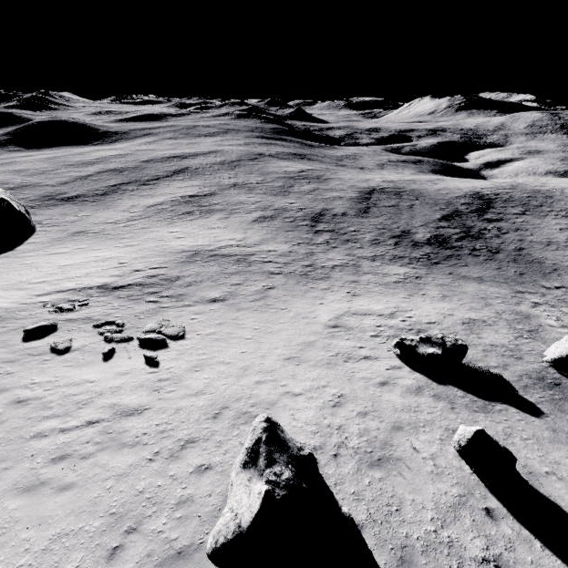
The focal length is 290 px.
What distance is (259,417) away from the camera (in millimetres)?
6811

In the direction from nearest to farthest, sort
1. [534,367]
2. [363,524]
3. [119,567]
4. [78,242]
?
[119,567], [363,524], [534,367], [78,242]

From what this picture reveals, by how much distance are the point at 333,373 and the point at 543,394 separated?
998 cm

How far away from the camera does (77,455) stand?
817 centimetres

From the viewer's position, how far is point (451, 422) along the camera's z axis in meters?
11.0

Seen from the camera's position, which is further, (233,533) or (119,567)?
(119,567)

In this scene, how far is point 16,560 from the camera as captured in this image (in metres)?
5.94

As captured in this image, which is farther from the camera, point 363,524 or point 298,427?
point 298,427

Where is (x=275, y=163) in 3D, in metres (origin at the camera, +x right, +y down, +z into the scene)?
(-2.11, -30.65, 74.11)

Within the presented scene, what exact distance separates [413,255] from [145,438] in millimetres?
31521

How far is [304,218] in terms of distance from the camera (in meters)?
40.8

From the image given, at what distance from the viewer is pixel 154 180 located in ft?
204

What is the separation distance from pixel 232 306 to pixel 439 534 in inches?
577

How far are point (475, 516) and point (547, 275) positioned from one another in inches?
1302

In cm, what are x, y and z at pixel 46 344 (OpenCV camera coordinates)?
(-1106, 280, 1352)

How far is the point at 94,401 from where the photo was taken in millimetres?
10166

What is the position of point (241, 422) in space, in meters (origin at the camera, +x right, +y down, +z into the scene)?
(-1.45, 4.66, 9.82)

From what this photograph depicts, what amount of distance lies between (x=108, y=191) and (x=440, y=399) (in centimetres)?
6465

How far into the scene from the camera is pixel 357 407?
11.2 metres

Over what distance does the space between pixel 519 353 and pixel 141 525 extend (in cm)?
2016

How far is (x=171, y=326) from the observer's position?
51.5 feet

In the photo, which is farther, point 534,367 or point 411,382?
point 534,367

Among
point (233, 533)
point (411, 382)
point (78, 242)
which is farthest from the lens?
point (78, 242)
